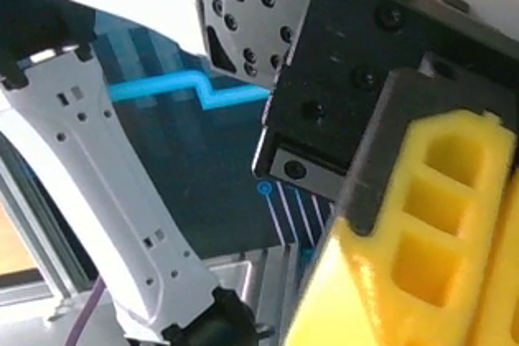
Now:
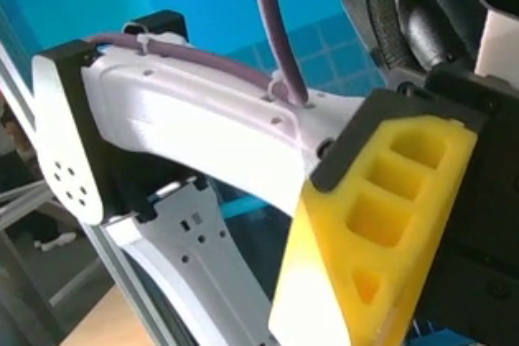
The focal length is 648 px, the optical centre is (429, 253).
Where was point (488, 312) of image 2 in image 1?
moved
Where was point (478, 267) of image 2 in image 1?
moved
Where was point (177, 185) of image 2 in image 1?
[53, 52]
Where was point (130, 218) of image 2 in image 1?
out of view
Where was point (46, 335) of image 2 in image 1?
out of view
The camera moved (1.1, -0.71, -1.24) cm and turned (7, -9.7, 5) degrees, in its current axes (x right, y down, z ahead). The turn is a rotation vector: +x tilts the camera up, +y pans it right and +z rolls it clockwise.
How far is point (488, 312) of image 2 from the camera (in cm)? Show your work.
Same point in image 1: it moved, so can't triangulate
Depth by eye: about 17.5 cm
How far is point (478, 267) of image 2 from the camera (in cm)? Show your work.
Same point in image 1: it moved, so can't triangulate
Depth by eye: about 17.2 cm
